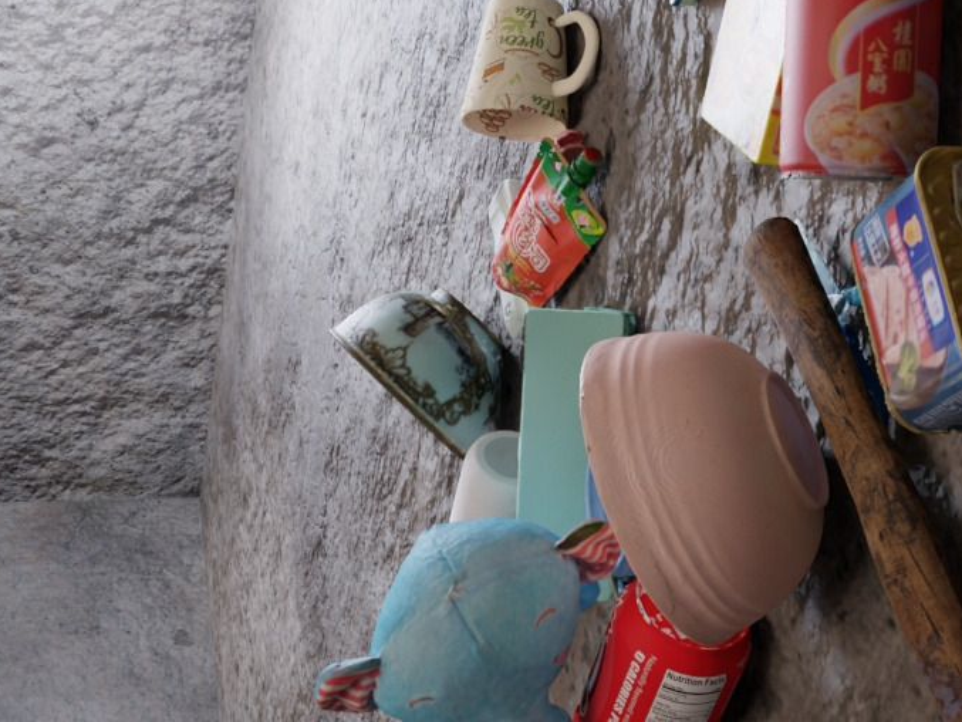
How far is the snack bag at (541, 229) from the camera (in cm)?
95.7
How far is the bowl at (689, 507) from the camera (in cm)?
61.6
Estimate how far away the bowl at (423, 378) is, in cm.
109.8
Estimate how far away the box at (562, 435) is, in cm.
87.4
